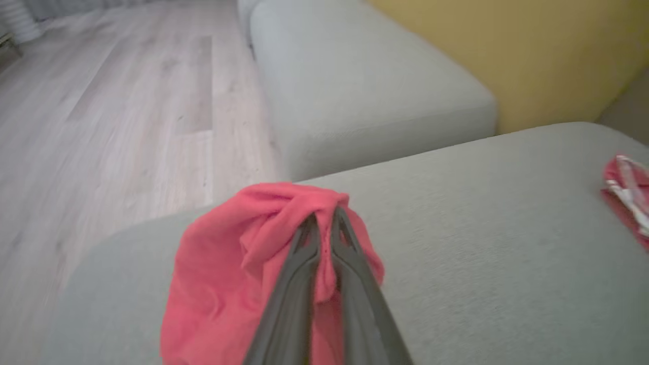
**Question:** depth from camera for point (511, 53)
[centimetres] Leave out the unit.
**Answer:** 62.3

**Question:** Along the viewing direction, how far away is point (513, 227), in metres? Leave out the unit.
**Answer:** 0.335

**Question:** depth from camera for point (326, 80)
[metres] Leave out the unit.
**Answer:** 0.644

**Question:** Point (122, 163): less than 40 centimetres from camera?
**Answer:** no

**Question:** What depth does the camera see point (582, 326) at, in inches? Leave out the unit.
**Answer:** 10.1

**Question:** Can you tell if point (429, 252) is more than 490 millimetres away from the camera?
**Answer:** no

